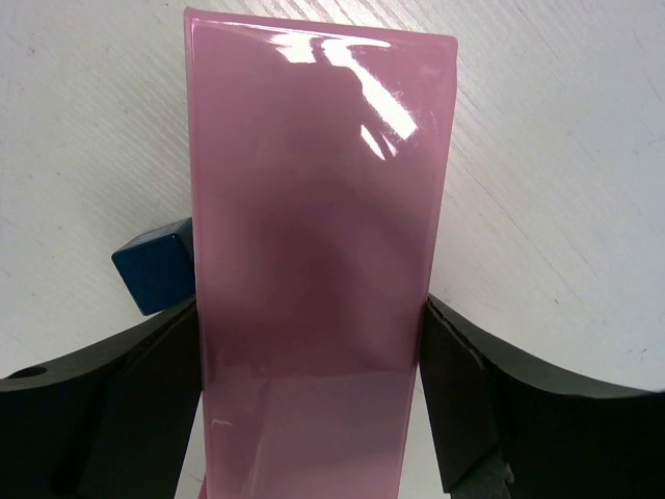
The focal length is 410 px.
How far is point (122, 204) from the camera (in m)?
0.18
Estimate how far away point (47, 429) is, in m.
0.06
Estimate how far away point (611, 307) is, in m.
0.21
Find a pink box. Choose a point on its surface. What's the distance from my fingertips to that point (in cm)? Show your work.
Where the fingertips would meet: pixel (315, 301), depth ≈ 14.9 cm
Pink box: pixel (317, 187), depth ≈ 11.1 cm
Ahead = object depth - fingertip depth = 11.1 - 14.9 = -3.8 cm
Right of the fingertips ≈ 0.2 cm
Down from the fingertips ≈ -3.5 cm
Distance = sqrt(ahead^2 + right^2 + down^2) = sqrt((-3.8)^2 + 0.2^2 + (-3.5)^2) = 5.2 cm
